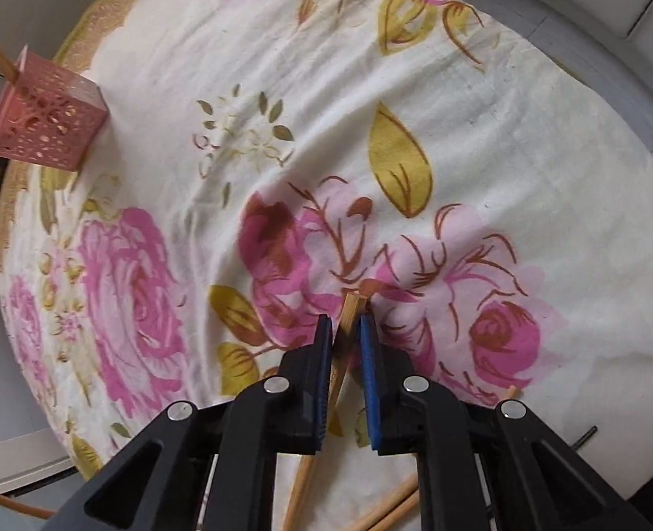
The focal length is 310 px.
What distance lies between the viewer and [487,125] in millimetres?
111

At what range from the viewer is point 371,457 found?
0.13 meters

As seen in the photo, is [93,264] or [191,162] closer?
[191,162]

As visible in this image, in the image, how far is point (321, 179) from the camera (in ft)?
0.45

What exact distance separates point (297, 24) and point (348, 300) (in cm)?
15.6

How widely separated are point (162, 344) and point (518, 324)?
0.19 meters

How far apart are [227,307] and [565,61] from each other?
61.2cm

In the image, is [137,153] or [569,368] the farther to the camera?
[137,153]

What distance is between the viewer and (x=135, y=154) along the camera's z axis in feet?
0.60

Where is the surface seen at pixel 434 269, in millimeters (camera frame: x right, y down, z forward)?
(43, 2, 120)

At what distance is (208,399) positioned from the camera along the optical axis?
16.1 centimetres

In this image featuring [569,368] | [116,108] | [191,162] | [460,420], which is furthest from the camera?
[116,108]

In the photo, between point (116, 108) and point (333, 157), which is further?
point (116, 108)

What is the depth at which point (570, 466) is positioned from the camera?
43 millimetres

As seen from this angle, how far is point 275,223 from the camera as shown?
0.14 metres

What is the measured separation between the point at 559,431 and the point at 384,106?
0.17 m

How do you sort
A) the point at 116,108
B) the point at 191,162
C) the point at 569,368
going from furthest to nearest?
the point at 116,108, the point at 191,162, the point at 569,368

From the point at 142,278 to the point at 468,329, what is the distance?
0.19 m

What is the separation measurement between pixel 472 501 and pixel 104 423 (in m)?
0.30

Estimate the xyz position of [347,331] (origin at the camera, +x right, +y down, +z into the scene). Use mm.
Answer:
(9, 27, 129)

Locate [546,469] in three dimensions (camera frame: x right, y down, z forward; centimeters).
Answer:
(5.0, 4.9, 4.8)

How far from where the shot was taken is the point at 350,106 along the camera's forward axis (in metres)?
0.13

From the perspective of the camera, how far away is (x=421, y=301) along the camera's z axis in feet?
0.41
